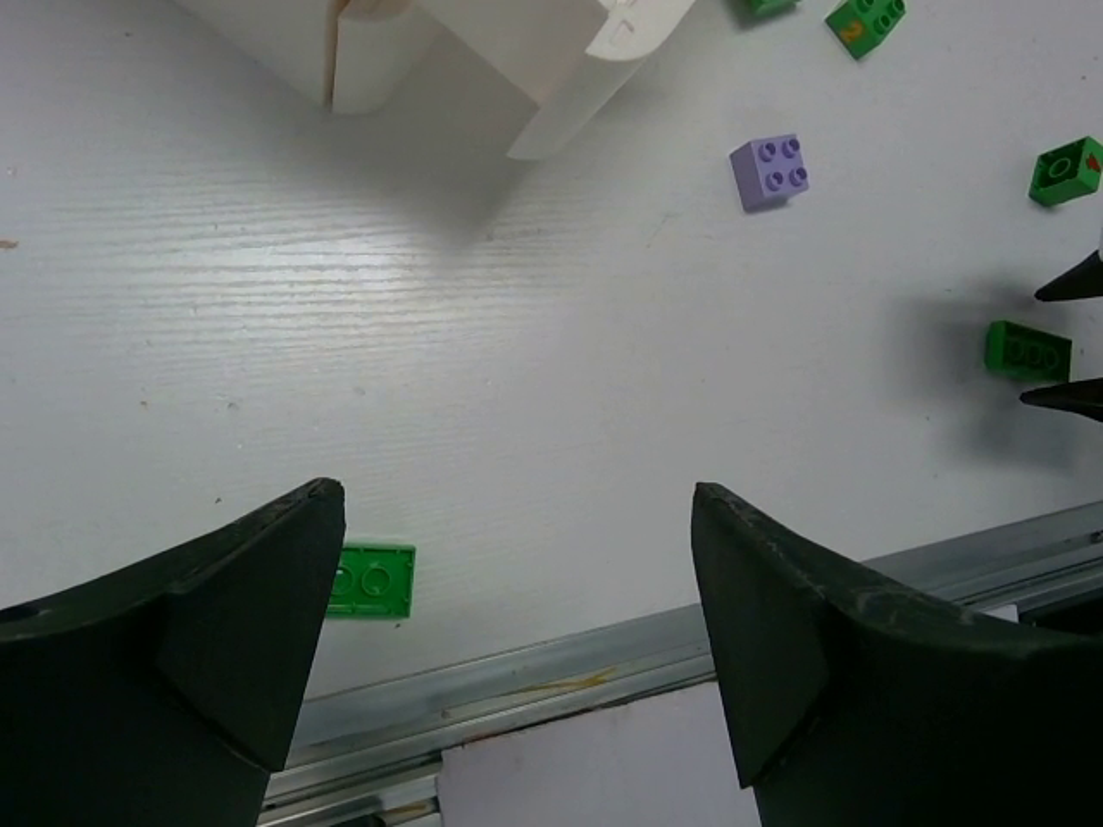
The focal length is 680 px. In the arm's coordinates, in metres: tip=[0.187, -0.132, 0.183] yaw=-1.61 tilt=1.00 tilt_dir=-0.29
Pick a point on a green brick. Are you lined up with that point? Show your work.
Green brick: pixel (373, 584)
Going straight down, the gripper lands at: (393, 481)
Error right in the image: about -0.009 m
Error up in the image: about -0.046 m
Image right, in the arm's axes = (cos(yaw), sin(yaw)) = (cos(-1.61), sin(-1.61)) = (-0.039, -0.999)
Image up, in the arm's axes = (-sin(yaw), cos(yaw)) = (0.999, -0.039)
Move = error right * image right + error up * image up = -0.009 * (-0.039, -0.999) + (-0.046) * (0.999, -0.039) = (-0.046, 0.011) m
Target = tip + move = (0.187, -0.132) + (-0.046, 0.011) = (0.141, -0.121) m
Length of the move = sqrt((-0.046)^2 + 0.011^2) = 0.047 m
Lined up (within 0.02 m)? 0.047 >= 0.02, so no
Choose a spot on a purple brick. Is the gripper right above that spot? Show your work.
Purple brick: pixel (767, 164)
Going straight down, the gripper lands at: (393, 481)
Error right in the image: about 0.192 m
Error up in the image: about 0.170 m
Image right, in the arm's axes = (cos(yaw), sin(yaw)) = (cos(-1.61), sin(-1.61)) = (-0.039, -0.999)
Image up, in the arm's axes = (-sin(yaw), cos(yaw)) = (0.999, -0.039)
Move = error right * image right + error up * image up = 0.192 * (-0.039, -0.999) + 0.170 * (0.999, -0.039) = (0.162, -0.198) m
Target = tip + move = (0.187, -0.132) + (0.162, -0.198) = (0.349, -0.330) m
Length of the move = sqrt(0.162^2 + (-0.198)^2) = 0.256 m
Lined up (within 0.02 m)? 0.256 >= 0.02, so no
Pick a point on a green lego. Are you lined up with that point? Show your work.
Green lego: pixel (1024, 354)
Going straight down, the gripper lands at: (393, 481)
Error right in the image: about 0.399 m
Error up in the image: about 0.081 m
Image right, in the arm's axes = (cos(yaw), sin(yaw)) = (cos(-1.61), sin(-1.61)) = (-0.039, -0.999)
Image up, in the arm's axes = (-sin(yaw), cos(yaw)) = (0.999, -0.039)
Move = error right * image right + error up * image up = 0.399 * (-0.039, -0.999) + 0.081 * (0.999, -0.039) = (0.065, -0.402) m
Target = tip + move = (0.187, -0.132) + (0.065, -0.402) = (0.252, -0.534) m
Length of the move = sqrt(0.065^2 + (-0.402)^2) = 0.407 m
Lined up (within 0.02 m)? 0.407 >= 0.02, so no
